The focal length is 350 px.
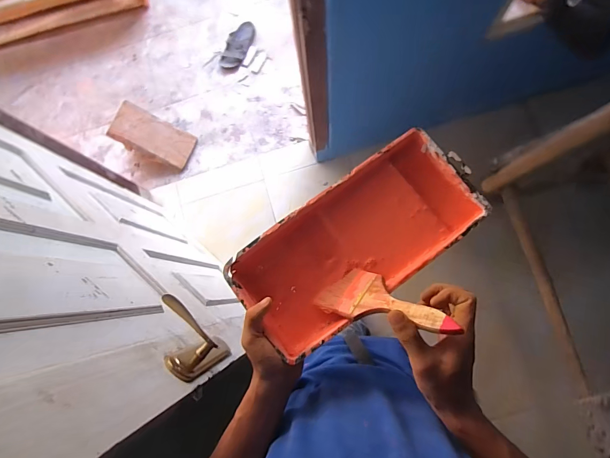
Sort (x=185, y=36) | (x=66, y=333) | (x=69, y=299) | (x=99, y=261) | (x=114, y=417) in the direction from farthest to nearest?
(x=185, y=36) > (x=99, y=261) > (x=69, y=299) > (x=66, y=333) > (x=114, y=417)

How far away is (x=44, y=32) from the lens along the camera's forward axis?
6.175 feet

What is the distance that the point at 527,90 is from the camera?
1.287 m

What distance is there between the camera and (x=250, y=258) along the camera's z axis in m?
0.462

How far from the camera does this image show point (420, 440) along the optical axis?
351 mm

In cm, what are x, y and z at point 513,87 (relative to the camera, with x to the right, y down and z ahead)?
(75.5, -51.3, 127.3)

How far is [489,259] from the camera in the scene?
136.5 centimetres

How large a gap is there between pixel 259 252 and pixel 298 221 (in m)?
0.067

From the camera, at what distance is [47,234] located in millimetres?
568

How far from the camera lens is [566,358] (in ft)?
3.632

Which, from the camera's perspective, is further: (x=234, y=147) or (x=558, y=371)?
(x=234, y=147)

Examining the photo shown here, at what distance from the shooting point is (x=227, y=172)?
1611 millimetres

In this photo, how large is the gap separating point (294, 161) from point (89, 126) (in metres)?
1.045

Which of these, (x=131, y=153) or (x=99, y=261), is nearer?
(x=99, y=261)

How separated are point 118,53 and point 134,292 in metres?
1.599

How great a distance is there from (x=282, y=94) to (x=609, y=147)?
1254 millimetres

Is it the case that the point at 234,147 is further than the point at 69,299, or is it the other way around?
the point at 234,147

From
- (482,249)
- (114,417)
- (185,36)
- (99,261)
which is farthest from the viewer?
(185,36)

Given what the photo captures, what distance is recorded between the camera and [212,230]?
151.3cm

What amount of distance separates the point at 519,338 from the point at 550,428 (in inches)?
10.88

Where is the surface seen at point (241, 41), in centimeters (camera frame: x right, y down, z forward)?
(-30.5, -89.3, 167.3)

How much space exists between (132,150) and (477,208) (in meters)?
1.536

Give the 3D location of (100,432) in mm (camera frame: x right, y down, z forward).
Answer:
(-181, 180, 311)
